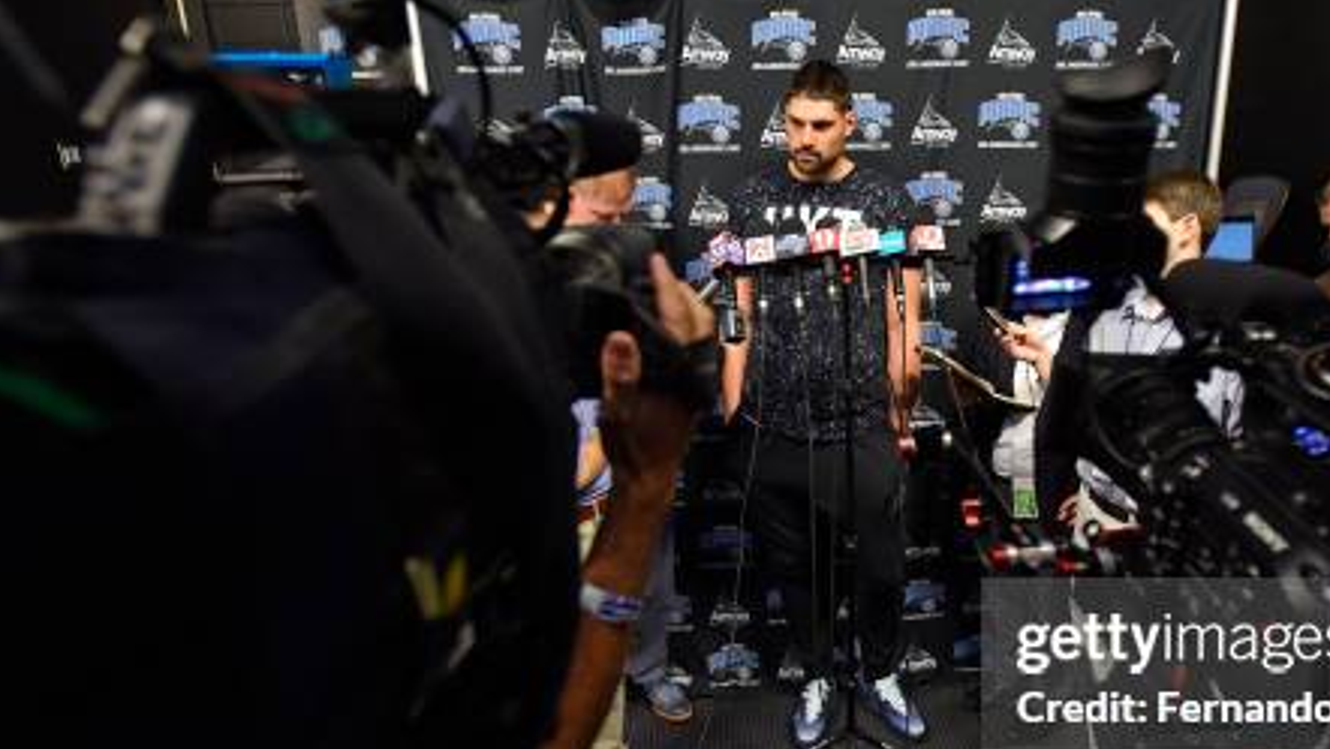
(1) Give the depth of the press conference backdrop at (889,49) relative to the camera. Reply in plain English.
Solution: About 3.91 m.
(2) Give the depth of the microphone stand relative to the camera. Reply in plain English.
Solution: About 3.04 m.
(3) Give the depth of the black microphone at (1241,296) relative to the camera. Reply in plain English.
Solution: About 1.55 m.
